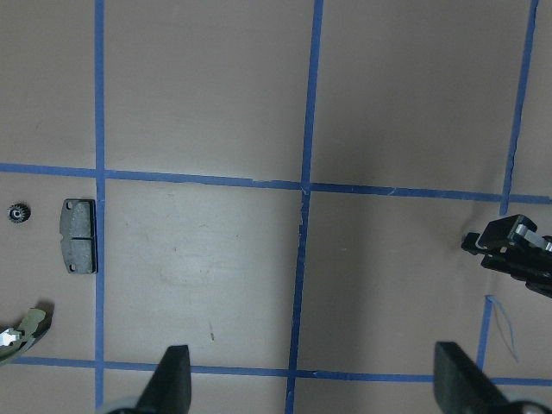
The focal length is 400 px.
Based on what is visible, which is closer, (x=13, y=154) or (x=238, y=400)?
(x=13, y=154)

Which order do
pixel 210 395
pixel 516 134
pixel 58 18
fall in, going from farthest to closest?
pixel 210 395 > pixel 516 134 > pixel 58 18

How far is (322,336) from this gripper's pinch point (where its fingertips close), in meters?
0.360

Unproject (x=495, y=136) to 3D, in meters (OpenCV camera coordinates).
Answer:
(0.256, -0.085, 0.472)

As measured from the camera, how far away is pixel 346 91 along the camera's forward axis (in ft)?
1.507

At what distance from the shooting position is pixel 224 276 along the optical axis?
0.487 m

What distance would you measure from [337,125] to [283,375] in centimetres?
31.8

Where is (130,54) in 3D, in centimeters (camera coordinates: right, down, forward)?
(-16.5, -17.2, 44.7)

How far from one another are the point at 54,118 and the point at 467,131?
0.477 m

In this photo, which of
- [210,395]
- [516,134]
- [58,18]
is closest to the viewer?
[58,18]

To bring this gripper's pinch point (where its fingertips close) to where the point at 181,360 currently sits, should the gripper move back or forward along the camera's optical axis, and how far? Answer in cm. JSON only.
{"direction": "back", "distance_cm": 2.7}

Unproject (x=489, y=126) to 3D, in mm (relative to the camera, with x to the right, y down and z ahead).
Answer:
(248, -97, 470)

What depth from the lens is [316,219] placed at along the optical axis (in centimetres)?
48.0

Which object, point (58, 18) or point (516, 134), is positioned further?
point (516, 134)

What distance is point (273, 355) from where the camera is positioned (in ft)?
1.654

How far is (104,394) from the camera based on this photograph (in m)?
0.505

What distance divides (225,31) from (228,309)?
325 mm

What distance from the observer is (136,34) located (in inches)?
17.47

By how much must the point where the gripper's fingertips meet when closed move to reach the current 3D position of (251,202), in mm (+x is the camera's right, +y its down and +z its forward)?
(-44, -65, 315)

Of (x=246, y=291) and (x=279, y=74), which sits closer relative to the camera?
(x=279, y=74)

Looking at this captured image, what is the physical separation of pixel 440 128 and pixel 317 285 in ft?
0.777

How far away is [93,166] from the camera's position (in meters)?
0.464

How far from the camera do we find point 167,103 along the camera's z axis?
1.495 feet

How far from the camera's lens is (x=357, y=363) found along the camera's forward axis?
1.670ft

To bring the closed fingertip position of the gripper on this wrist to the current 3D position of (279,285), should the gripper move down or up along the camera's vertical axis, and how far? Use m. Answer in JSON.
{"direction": "down", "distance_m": 0.036}

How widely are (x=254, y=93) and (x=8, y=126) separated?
284 millimetres

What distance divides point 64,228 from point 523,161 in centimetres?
54.9
